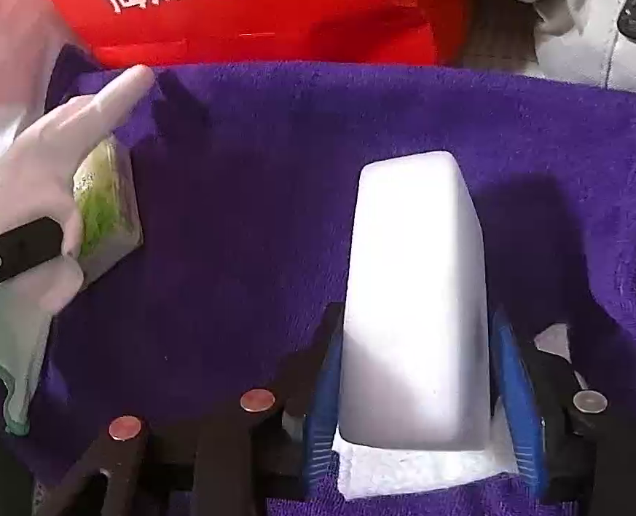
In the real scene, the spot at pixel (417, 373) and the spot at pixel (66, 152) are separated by 0.18 meters, point to point.
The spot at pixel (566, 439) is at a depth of 0.07 meters.
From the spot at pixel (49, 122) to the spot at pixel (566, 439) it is 0.23 meters.
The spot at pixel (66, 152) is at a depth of 0.18 meters.
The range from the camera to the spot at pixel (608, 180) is 0.12 meters.
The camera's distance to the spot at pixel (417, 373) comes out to 0.10 meters.
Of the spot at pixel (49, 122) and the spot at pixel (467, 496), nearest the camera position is the spot at pixel (467, 496).
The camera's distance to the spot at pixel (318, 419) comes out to 0.08 meters.
